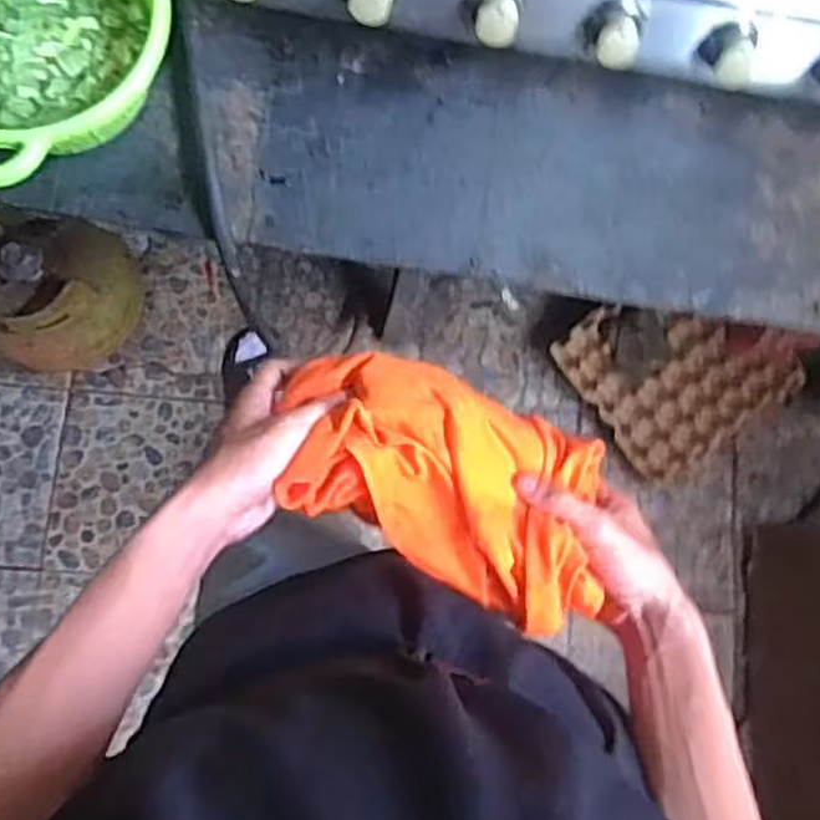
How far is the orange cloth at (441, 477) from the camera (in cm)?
56.6
